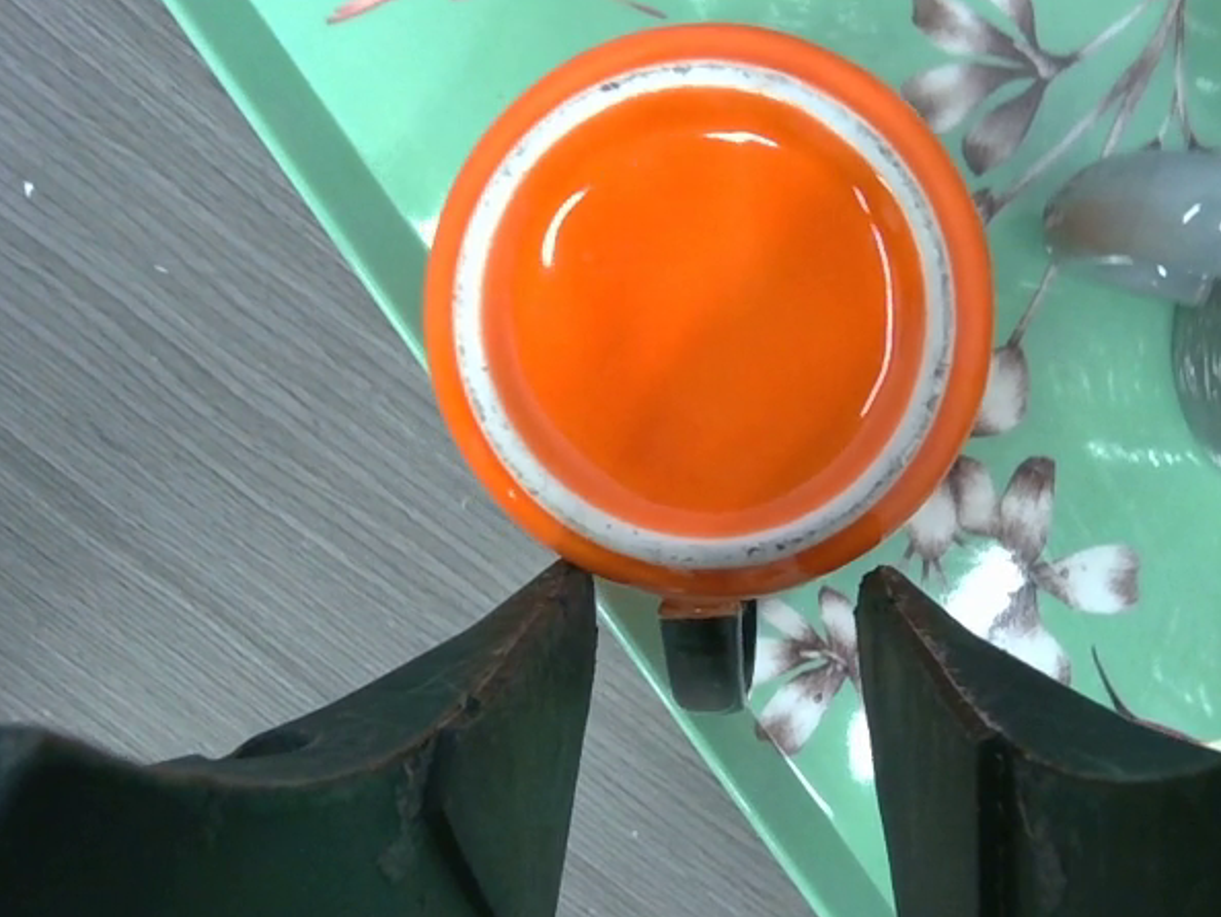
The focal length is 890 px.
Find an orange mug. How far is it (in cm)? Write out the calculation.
Pixel: (712, 299)
Opposite edges: (519, 100), (901, 522)
Size in the image = √((901 - 519)² + (522 - 100)²) = 569 px
Real size ≈ 8.1 cm
Depth = focal length · real size / size in the image = 890 · 8.1 / 569 = 12.7 cm
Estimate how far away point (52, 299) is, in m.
0.22
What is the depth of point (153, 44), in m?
0.21
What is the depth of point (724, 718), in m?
0.22
